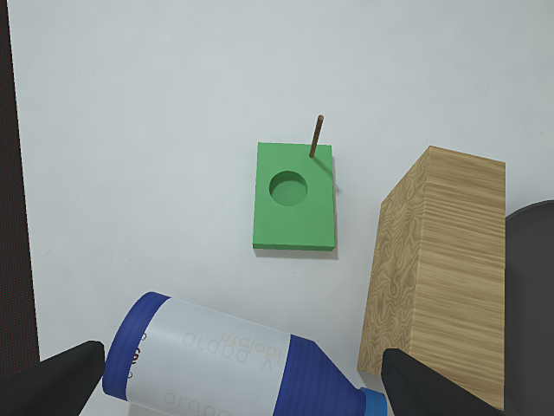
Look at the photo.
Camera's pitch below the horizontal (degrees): 69 degrees
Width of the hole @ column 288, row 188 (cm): 3.3 centimeters
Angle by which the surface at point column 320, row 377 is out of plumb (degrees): 49 degrees
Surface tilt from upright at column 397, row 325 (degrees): 0 degrees
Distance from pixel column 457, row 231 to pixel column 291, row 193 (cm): 14.3 centimeters
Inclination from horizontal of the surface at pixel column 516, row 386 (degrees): 0 degrees
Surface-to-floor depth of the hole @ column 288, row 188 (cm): 1.1 centimeters
